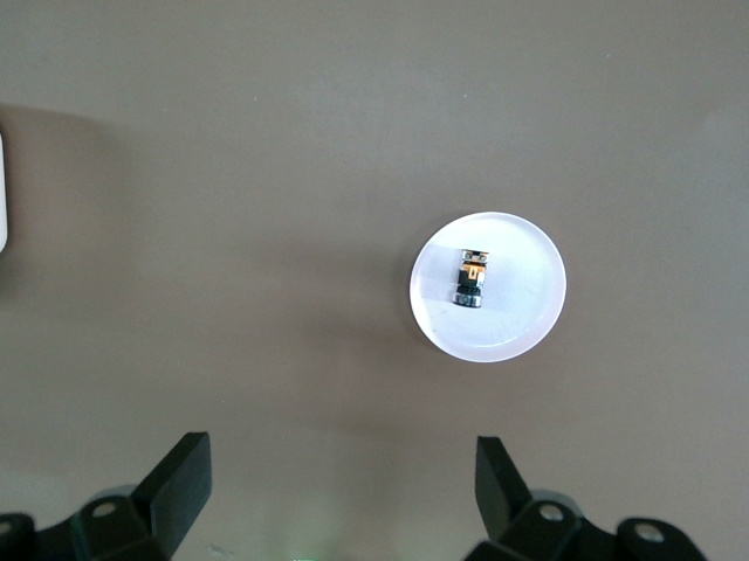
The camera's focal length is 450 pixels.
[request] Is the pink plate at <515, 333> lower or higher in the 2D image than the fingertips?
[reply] higher
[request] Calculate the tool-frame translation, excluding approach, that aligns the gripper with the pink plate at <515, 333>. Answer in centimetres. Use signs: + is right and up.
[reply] 18.7, -5.1
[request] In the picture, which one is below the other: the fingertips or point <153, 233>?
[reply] the fingertips
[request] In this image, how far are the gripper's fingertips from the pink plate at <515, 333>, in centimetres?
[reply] 44.2
